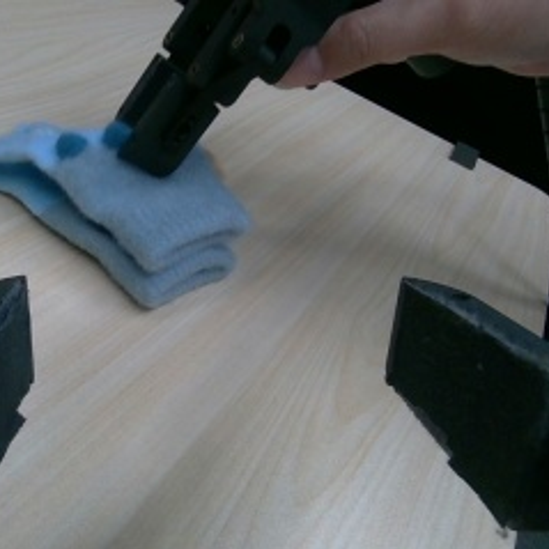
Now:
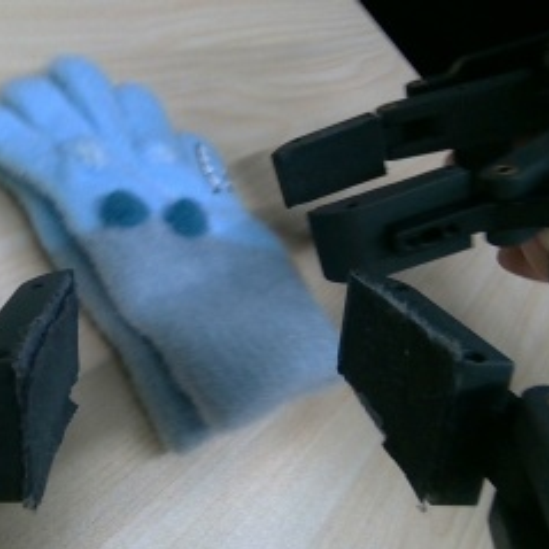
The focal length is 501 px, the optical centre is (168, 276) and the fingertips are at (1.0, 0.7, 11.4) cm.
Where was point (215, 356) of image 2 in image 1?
[141, 226]
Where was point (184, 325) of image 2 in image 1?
[120, 209]
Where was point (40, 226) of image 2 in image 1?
[27, 205]
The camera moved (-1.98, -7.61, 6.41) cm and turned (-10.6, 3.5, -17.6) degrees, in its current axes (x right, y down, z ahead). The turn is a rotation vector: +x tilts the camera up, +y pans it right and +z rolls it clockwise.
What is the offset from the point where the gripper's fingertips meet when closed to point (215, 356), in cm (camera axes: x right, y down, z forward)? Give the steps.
Same point in image 1: (141, 226)
Lens distortion: small
Without the rotation = (141, 226) rotated by (10.6, -3.5, 17.6) degrees = (141, 120)
Disparity in y = 120 - 356 = -236 px
Pixels from centre = 120 - 276 = -156 px
Depth = (focal length · move down - pixels from centre · move ahead) / disparity = (501 · (-7.61) - (-156) · 6.41) / (-236) = (-3812.61 - (-999.96)) / (-236) = -2812.65 / (-236) = 11.9 cm
Right of the camera = (x - centre x) · depth / focal length = (215 - 168) · 11.9 / 501 = 1.1 cm
Down from the camera = (y - centre y) · depth / focal length = (356 - 276) · 11.9 / 501 = 1.9 cm
Offset = (right, down, depth) - fingertips = (1.1, 1.9, 11.9) - (1.0, 0.7, 11.4) = (0.1, 1.2, 0.5) cm
Between the fingers? maybe
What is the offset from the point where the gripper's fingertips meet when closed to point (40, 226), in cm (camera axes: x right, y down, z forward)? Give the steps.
Same point in image 1: (27, 205)
Lens distortion: small
Without the rotation = (27, 205) rotated by (10.6, -3.5, 17.6) degrees = (30, 58)
Disparity in y = 58 - 226 = -168 px
Pixels from centre = 58 - 276 = -218 px
Depth = (focal length · move down - pixels from centre · move ahead) / disparity = (501 · (-7.61) - (-218) · 6.41) / (-168) = (-3812.61 - (-1397.38)) / (-168) = -2415.23 / (-168) = 14.4 cm
Right of the camera = (x - centre x) · depth / focal length = (40 - 168) · 14.4 / 501 = -3.7 cm
Down from the camera = (y - centre y) · depth / focal length = (226 - 276) · 14.4 / 501 = -1.4 cm
Offset = (right, down, depth) - fingertips = (-3.7, -1.4, 14.4) - (1.0, 0.7, 11.4) = (-4.7, -2.1, 3.0) cm
Between the fingers? no
